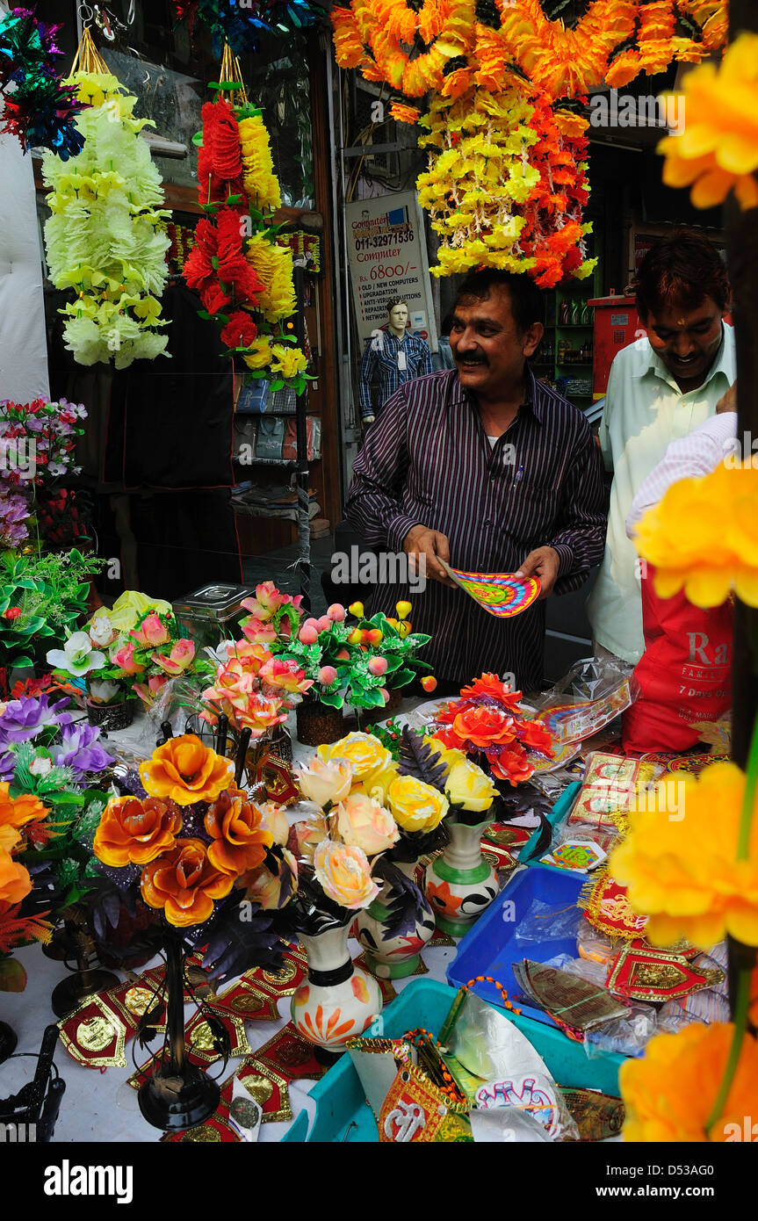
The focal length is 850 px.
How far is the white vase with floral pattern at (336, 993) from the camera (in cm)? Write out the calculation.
Edges: (337, 927), (337, 1053)
True size ≈ 15.6 cm
Apparent size = 1053 - 927 = 126 px
Distance = focal length * true size / apparent size = 850 * 15.6 / 126 = 105.2 cm
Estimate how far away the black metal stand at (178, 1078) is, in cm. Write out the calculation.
Edges: (180, 937), (150, 1124)
True size ≈ 22.5 cm
Apparent size = sqrt((180 - 150)^2 + (1124 - 937)^2) = 189 px
Distance = focal length * true size / apparent size = 850 * 22.5 / 189 = 101.2 cm
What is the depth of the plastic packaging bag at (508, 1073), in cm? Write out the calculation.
Edges: (464, 988), (550, 1139)
True size ≈ 19.9 cm
Apparent size = sqrt((550 - 464)^2 + (1139 - 988)^2) = 174 px
Distance = focal length * true size / apparent size = 850 * 19.9 / 174 = 97.2 cm
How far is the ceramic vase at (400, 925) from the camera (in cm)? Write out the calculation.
Edges: (414, 863), (378, 977)
True size ≈ 16.9 cm
Apparent size = sqrt((414 - 378)^2 + (977 - 863)^2) = 120 px
Distance = focal length * true size / apparent size = 850 * 16.9 / 120 = 119.7 cm
